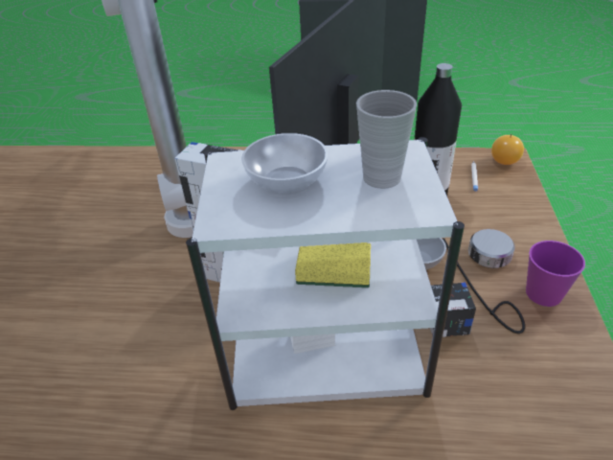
What distance separates the bottle at (440, 122) from the cup at (384, 135)?
Answer:
around 48.5 cm
Which of the sponge at (334, 264) and the bottle at (440, 122) is at the front, depth-wise?
Answer:
the sponge
Which object, the spot at pixel (535, 282) or the cup at (384, 135), has more distance to the camera?
Answer:
the spot at pixel (535, 282)
the spot at pixel (268, 361) vs the spot at pixel (343, 135), which is further away
Answer:
the spot at pixel (343, 135)
The spot at pixel (211, 280) or the spot at pixel (348, 337), which one's closer?
Answer:
the spot at pixel (348, 337)
